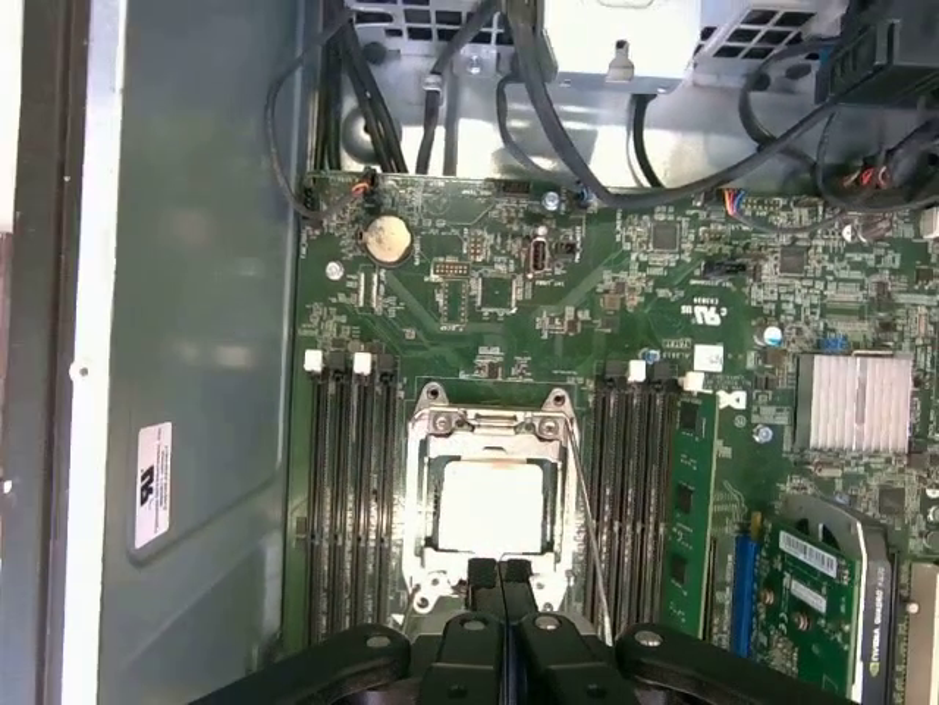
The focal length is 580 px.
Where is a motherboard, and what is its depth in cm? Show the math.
Location: (672, 392)
Opposite edges: (606, 628), (629, 212)
Size in pixels = √((629 − 606)² + (628 − 212)²) = 417 px
Actual size ≈ 18.3 cm
Depth = focal length × actual size / size in pixels = 580 × 18.3 / 417 = 25.5 cm
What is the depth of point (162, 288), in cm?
13.6
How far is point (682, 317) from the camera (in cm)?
25.9
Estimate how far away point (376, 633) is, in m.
0.11
